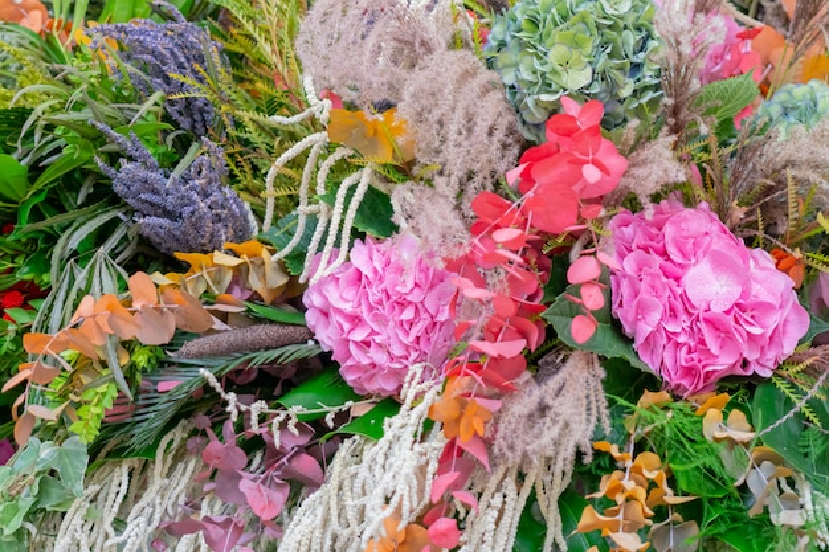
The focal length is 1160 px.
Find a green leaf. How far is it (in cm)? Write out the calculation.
Location: (603, 334)
Edges: (552, 303), (652, 371)
Apparent size = √((652 − 552)² + (371 − 303)²) = 121 px
Physical size ≈ 9.3 cm
Distance = focal length × physical size / apparent size = 1160 × 9.3 / 121 = 89.2 cm
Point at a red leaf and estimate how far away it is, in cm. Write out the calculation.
Location: (498, 347)
Edges: (469, 346), (526, 346)
Apparent size = 526 − 469 = 57 px
Physical size ≈ 4.2 cm
Distance = focal length × physical size / apparent size = 1160 × 4.2 / 57 = 85.5 cm
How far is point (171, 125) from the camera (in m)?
1.137
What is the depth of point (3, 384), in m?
1.097
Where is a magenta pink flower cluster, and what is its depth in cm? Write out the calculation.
Location: (701, 298)
Edges: (611, 221), (778, 364)
Apparent size = √((778 − 611)² + (364 − 221)²) = 220 px
Physical size ≈ 17.1 cm
Distance = focal length × physical size / apparent size = 1160 × 17.1 / 220 = 90.2 cm
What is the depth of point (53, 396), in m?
0.986
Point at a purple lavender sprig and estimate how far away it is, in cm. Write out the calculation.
Location: (179, 197)
Edges: (92, 123), (248, 238)
Apparent size = √((248 − 92)² + (238 − 123)²) = 194 px
Physical size ≈ 17.5 cm
Distance = focal length × physical size / apparent size = 1160 × 17.5 / 194 = 104.6 cm
